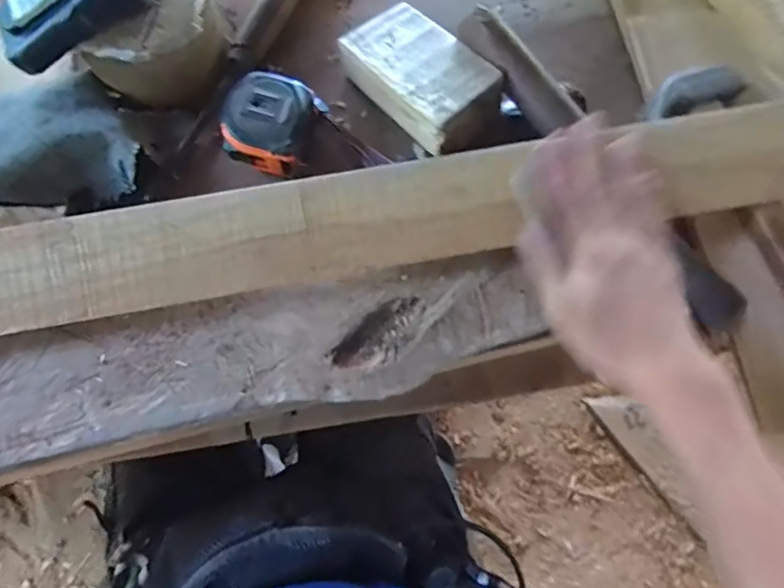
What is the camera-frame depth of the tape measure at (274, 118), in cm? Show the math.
Edges: (293, 77), (245, 163)
True size parallel to the image plane ≈ 7.0 cm
Size in pixels = √((293 - 245)² + (163 - 77)²) = 98 px
Focal length ≈ 540 px
Distance from the camera = focal length × true size / size in pixels = 540 × 7.0 / 98 = 38.6 cm
